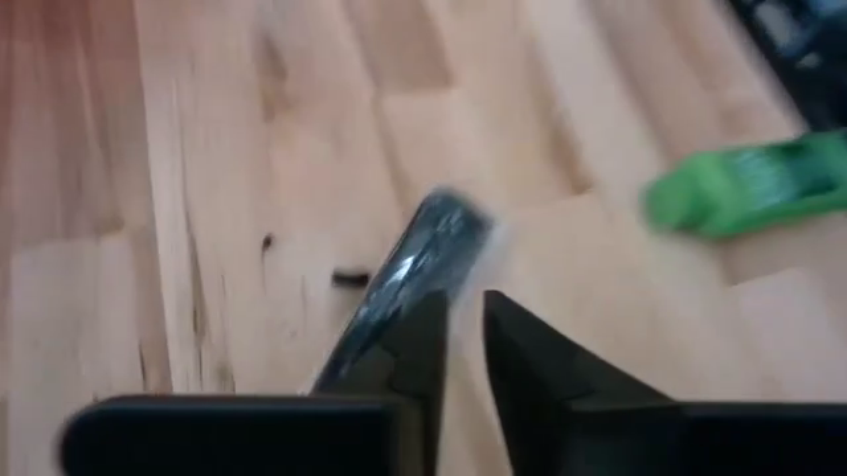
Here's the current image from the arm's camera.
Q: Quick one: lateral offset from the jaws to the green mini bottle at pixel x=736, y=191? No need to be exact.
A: 4 in right
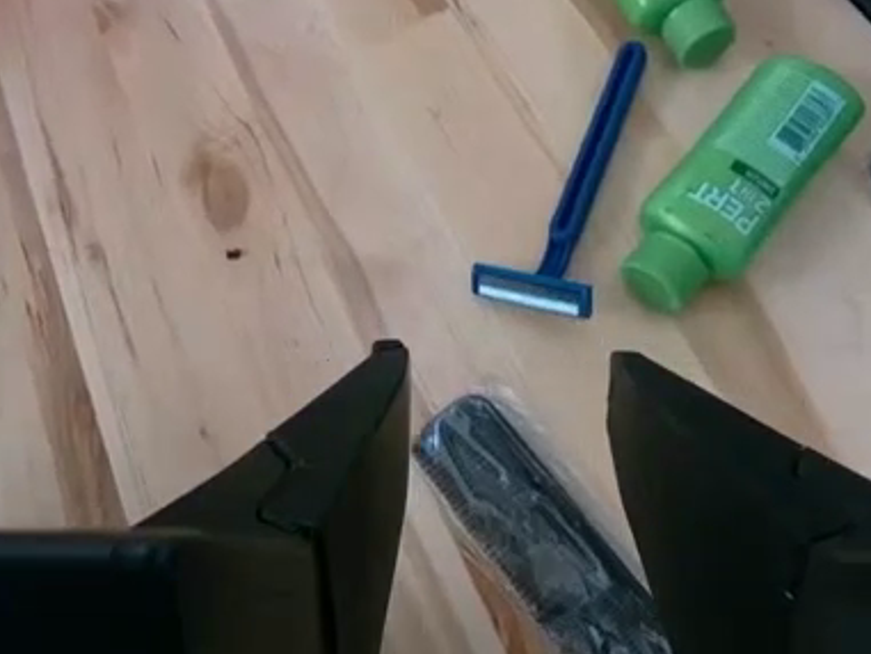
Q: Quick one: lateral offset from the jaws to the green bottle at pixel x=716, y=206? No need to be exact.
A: 3 in right
